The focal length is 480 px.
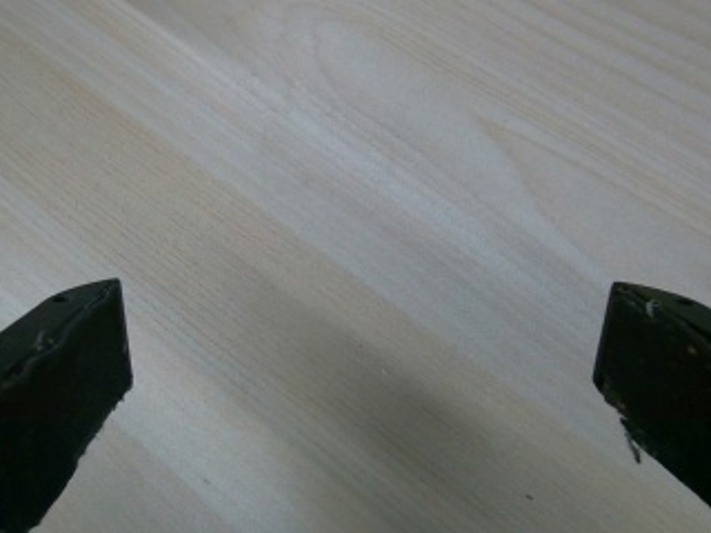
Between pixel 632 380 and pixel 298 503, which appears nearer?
pixel 632 380

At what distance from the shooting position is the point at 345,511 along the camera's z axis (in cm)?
13.9

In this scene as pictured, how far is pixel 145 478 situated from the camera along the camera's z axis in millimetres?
140

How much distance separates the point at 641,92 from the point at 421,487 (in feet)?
0.49

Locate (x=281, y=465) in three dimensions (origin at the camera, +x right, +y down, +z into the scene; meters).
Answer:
(-0.022, 0.059, 0.142)

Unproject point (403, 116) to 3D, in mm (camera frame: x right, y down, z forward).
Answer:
(16, -52, 169)

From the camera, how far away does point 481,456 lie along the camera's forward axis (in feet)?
0.47

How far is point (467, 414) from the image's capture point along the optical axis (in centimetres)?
14.6

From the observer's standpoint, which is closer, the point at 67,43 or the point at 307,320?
the point at 307,320

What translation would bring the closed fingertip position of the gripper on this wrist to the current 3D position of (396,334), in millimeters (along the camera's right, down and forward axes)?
(12, 15, 39)

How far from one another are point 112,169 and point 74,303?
0.341 ft

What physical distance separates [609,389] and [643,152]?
0.11 meters

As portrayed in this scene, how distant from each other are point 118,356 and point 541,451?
11.9 centimetres

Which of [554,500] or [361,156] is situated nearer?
[554,500]

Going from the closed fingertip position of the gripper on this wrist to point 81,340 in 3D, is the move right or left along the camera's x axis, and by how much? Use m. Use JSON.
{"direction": "left", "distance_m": 0.043}

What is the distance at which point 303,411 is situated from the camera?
0.477 ft

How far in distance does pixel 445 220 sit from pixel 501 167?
27 millimetres

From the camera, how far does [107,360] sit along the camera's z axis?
8.1cm

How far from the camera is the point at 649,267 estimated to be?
0.517 feet

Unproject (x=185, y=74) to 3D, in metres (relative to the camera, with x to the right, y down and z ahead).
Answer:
(-0.063, -0.071, 0.173)

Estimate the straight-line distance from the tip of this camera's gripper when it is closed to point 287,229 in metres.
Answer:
0.06

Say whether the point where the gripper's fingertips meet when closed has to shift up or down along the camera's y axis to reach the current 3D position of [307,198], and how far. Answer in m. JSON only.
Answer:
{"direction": "up", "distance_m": 0.029}

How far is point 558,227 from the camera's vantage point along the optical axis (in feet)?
0.53

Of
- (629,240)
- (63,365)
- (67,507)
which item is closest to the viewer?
(63,365)

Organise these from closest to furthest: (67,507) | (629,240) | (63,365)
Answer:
(63,365), (67,507), (629,240)

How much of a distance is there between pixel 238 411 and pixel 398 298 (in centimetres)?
6.1

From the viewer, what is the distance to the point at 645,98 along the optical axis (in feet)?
0.56
